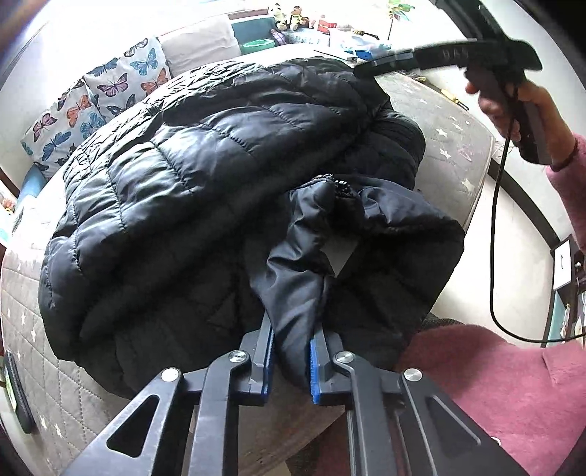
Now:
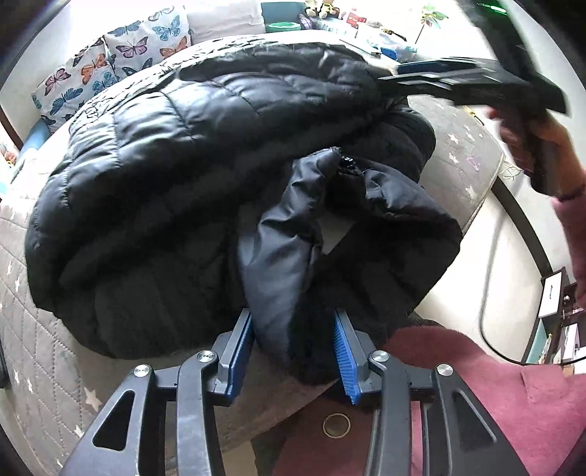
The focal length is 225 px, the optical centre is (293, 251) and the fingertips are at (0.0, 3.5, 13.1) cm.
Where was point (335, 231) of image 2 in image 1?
[341, 252]
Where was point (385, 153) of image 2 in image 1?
[377, 163]
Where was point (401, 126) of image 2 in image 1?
[389, 133]
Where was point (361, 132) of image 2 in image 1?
[351, 147]
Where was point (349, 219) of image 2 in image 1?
[353, 236]
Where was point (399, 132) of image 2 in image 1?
[388, 140]
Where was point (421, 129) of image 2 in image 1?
[408, 131]
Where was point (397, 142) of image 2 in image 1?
[387, 151]
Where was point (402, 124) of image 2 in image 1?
[389, 131]
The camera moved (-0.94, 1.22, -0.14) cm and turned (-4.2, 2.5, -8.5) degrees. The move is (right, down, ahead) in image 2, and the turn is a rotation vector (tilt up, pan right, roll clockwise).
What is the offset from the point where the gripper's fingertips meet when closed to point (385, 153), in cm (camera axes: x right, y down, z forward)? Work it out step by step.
Same point in image 1: (377, 163)
Lens distortion: too large to triangulate
Depth by eye ~ 19.4 cm
Right of the camera ~ 9.1 cm
Down from the camera ~ -9.7 cm
From the fingertips = (right, down, depth) - fingertips = (9.1, -9.7, 19.4) - (0.0, 3.5, 13.1) = (9.1, -13.2, 6.3) cm
Between the fingers? no
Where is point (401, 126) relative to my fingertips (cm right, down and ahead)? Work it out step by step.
Same point in image 1: (389, 133)
Lens distortion: too large to triangulate
Depth by eye ~ 20.3 cm
Right of the camera ~ 12.2 cm
Down from the camera ~ -14.2 cm
From the fingertips = (right, down, depth) - fingertips = (12.2, -14.2, 20.3) - (0.0, 3.5, 13.1) = (12.2, -17.7, 7.2) cm
Between the fingers? no
